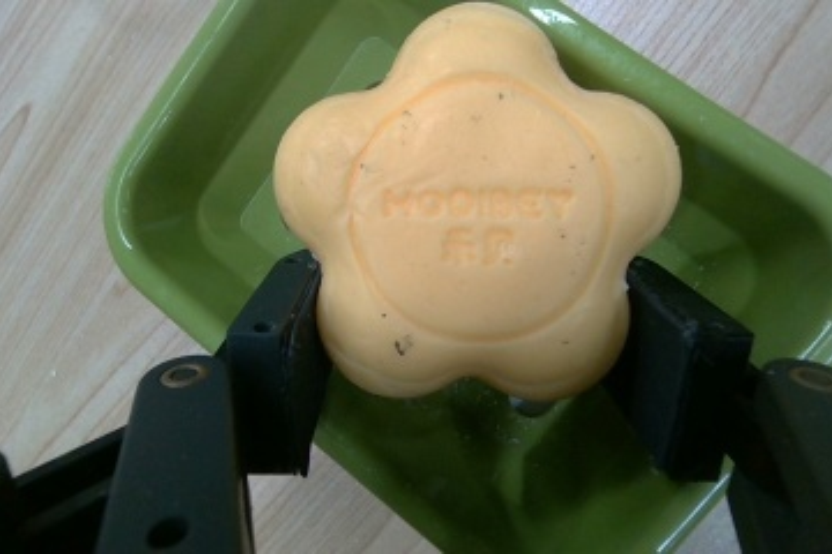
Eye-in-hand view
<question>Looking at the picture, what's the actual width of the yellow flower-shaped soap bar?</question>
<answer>roughly 5 cm</answer>
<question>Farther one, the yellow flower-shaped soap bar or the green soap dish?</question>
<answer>the green soap dish</answer>
